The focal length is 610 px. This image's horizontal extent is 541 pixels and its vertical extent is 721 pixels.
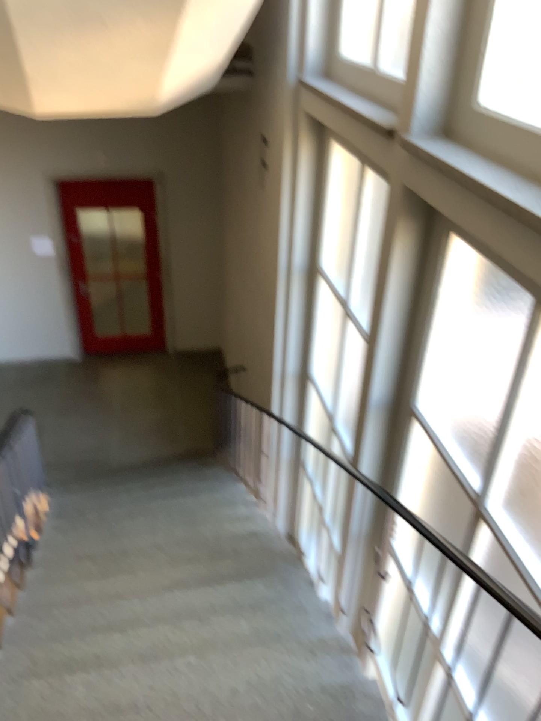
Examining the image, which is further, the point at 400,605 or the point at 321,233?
the point at 321,233

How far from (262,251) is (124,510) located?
229cm

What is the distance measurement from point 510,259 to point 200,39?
89.7 inches

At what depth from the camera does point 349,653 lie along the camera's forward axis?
259 cm

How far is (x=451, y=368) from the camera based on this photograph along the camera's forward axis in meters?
2.66

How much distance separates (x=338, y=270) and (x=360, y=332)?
49 cm

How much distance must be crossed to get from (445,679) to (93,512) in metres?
3.06

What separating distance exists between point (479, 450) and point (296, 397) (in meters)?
2.62

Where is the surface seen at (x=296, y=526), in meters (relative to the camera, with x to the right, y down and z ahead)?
(0.16, 1.08, 3.76)

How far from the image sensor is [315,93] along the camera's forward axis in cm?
347

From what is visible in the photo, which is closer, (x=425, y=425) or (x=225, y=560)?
(x=425, y=425)

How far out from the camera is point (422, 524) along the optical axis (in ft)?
8.87

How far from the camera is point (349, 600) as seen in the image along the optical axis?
3.42 meters

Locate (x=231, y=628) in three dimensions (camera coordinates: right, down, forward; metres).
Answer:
(-0.18, 1.30, 2.87)

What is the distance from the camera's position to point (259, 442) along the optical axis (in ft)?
15.2

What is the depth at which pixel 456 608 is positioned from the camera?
8.35ft

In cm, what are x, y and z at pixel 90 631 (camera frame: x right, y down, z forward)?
(-87, 135, 295)

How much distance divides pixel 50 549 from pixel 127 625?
4.13 ft

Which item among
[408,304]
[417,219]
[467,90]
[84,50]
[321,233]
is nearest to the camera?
[467,90]

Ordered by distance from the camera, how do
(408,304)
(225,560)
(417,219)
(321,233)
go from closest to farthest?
(417,219), (408,304), (225,560), (321,233)

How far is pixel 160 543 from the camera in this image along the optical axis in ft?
13.0

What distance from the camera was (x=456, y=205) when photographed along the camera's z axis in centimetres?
195

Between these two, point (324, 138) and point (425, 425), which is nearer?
point (425, 425)
